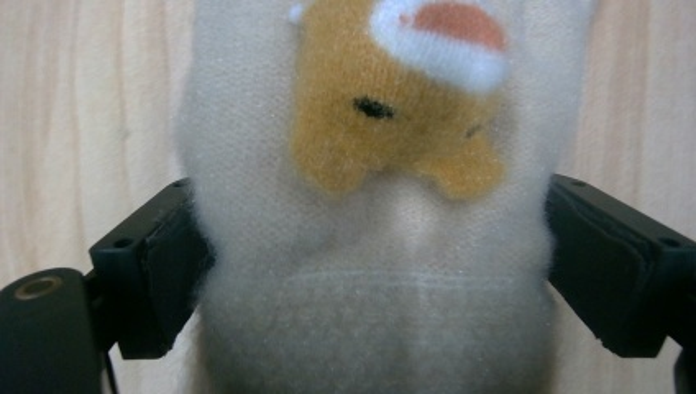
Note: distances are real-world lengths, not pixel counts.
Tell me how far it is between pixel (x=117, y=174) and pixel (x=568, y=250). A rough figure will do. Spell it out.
Twelve centimetres
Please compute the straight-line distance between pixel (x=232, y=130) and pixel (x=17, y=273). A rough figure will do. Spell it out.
Nine centimetres
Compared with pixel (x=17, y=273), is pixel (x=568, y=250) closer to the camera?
Yes
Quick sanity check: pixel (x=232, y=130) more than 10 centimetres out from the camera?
No
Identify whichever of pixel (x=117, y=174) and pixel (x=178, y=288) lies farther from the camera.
Pixel (x=117, y=174)
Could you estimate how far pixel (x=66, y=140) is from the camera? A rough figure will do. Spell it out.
Eleven centimetres
